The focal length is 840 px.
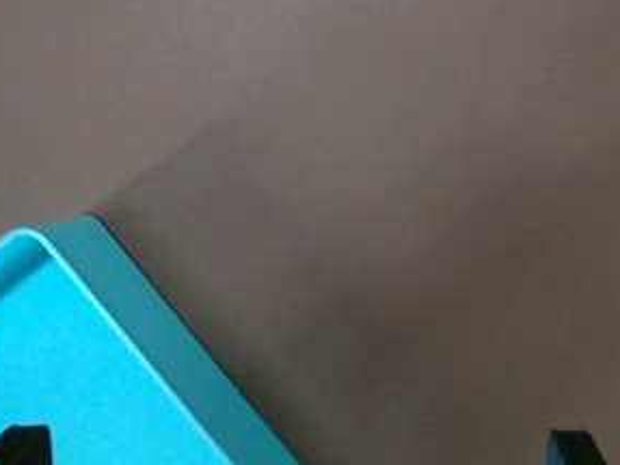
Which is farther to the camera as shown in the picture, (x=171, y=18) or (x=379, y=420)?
(x=379, y=420)

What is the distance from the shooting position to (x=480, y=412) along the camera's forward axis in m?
0.574

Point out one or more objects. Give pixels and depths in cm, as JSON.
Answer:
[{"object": "bin", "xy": [243, 422], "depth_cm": 54.1}]

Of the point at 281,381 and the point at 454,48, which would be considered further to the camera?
the point at 281,381

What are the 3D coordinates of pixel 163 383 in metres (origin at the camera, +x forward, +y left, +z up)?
(0.474, 0.079, -0.081)

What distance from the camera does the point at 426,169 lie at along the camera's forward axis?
54.3cm

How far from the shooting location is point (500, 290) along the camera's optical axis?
0.556m

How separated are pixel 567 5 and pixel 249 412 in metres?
0.334

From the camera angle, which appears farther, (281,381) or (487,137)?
(281,381)

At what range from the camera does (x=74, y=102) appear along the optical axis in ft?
1.797

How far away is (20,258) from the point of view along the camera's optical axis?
1.819ft

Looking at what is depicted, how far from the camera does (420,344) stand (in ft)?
1.861

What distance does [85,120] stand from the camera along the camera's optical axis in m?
0.550

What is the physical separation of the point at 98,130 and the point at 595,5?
332 millimetres

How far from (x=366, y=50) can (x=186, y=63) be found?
0.116 meters

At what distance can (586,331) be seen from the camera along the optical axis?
0.559m

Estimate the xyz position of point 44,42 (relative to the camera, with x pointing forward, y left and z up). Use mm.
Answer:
(541, 172, 124)

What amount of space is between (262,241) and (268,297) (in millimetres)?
38
